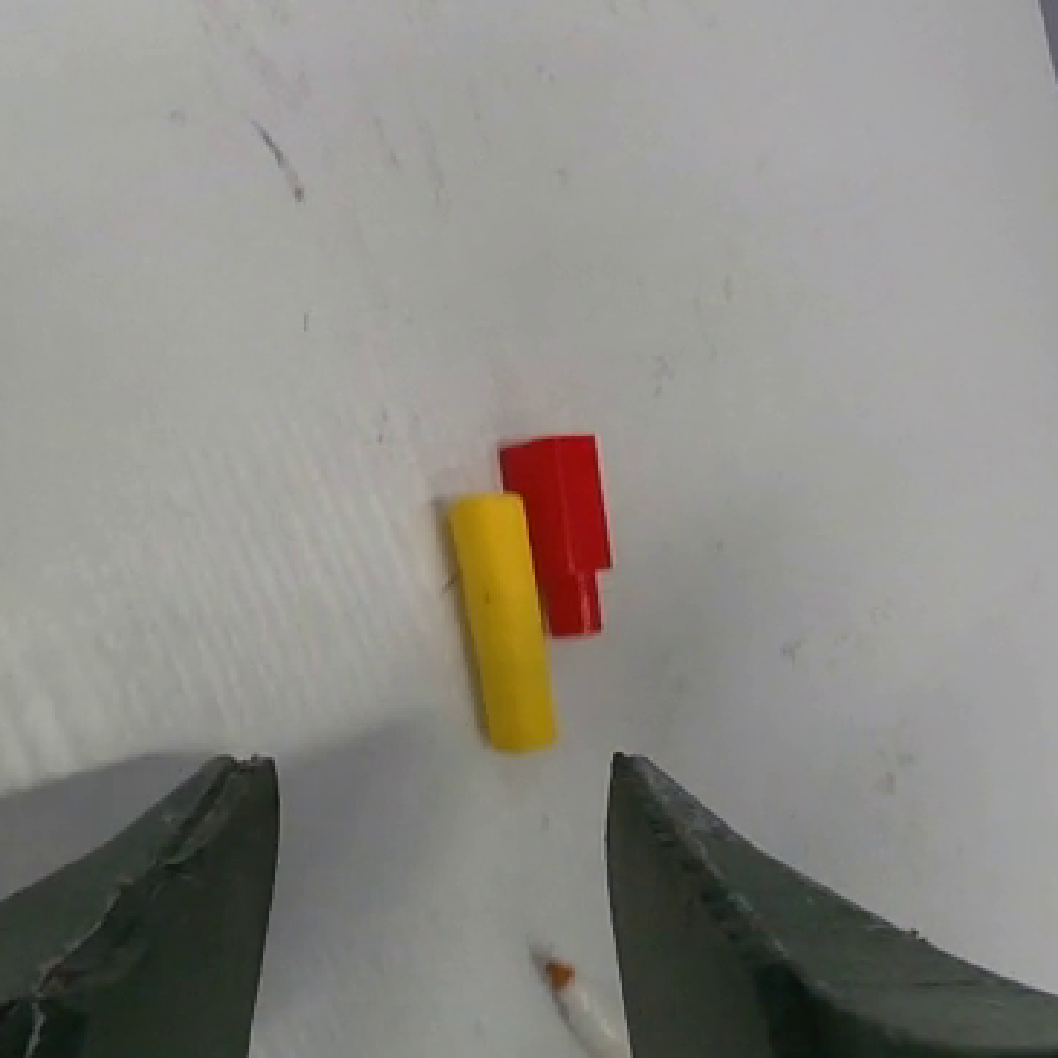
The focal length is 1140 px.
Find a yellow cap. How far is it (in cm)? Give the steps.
Pixel: (489, 518)
Endpoints: (483, 494), (525, 751)
Apparent span = √((525 - 483)² + (751 - 494)²) = 260 px
Real span ≈ 4.1 cm
Depth = focal length × real span / apparent span = 1140 × 4.1 / 260 = 18.0 cm
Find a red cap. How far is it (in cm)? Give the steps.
Pixel: (556, 475)
Endpoints: (546, 437), (574, 635)
Apparent span = √((574 - 546)² + (635 - 437)²) = 200 px
Real span ≈ 3.3 cm
Depth = focal length × real span / apparent span = 1140 × 3.3 / 200 = 18.8 cm
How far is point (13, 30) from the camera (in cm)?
14.4
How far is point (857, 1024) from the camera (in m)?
0.064
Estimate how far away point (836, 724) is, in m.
0.245
